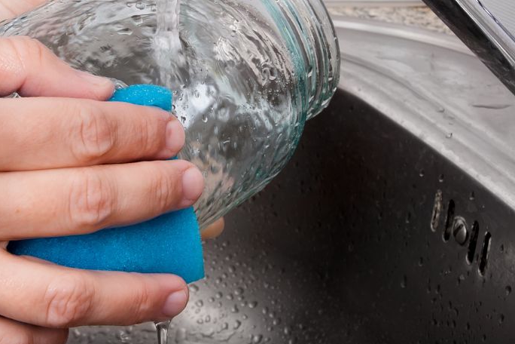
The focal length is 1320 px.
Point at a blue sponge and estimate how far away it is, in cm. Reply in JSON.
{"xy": [130, 241], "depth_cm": 42.9}
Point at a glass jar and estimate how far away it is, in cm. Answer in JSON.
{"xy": [220, 57], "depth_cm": 49.9}
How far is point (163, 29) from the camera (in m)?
0.479
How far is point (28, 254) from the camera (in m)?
0.418
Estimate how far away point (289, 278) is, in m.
0.683
